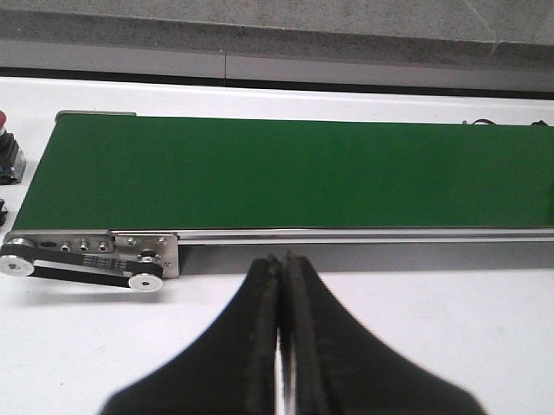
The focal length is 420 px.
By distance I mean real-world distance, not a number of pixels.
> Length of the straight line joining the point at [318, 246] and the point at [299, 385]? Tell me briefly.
Roughly 0.375m.
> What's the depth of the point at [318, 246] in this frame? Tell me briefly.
0.441m.
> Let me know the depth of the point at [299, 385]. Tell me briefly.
It's 0.069m away.
